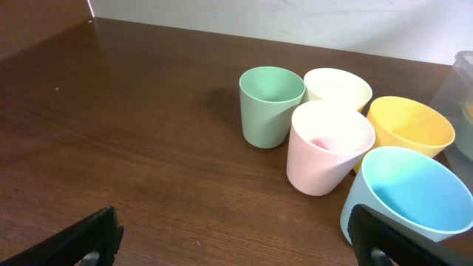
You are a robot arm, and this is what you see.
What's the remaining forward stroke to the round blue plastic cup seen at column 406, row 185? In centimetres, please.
approx. 10.6 centimetres

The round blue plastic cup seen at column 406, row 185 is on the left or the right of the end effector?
right

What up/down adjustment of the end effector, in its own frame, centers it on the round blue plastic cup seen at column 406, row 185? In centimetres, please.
down by 6.8 centimetres

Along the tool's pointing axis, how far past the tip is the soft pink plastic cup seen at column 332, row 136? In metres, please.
approx. 0.171 metres

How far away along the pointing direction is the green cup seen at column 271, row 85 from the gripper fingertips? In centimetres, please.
approx. 23.6 centimetres

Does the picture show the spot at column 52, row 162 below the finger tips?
no

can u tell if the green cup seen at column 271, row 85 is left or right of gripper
right

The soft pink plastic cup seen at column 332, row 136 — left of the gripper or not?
no

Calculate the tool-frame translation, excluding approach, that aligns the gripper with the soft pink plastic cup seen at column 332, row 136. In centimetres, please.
right by 10.8 centimetres, down by 4.9 centimetres

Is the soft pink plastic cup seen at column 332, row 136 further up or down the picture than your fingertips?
up

